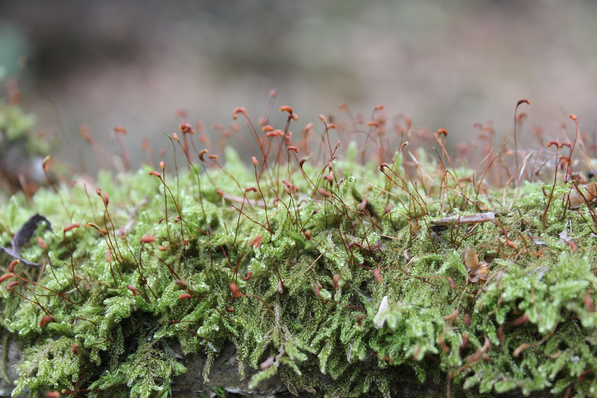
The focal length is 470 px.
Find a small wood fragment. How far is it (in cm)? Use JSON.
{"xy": [466, 219], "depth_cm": 8.2}
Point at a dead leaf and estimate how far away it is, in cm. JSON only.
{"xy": [474, 265], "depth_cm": 7.5}
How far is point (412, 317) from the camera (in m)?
0.071
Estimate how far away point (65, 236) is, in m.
0.094
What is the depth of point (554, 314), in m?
0.066
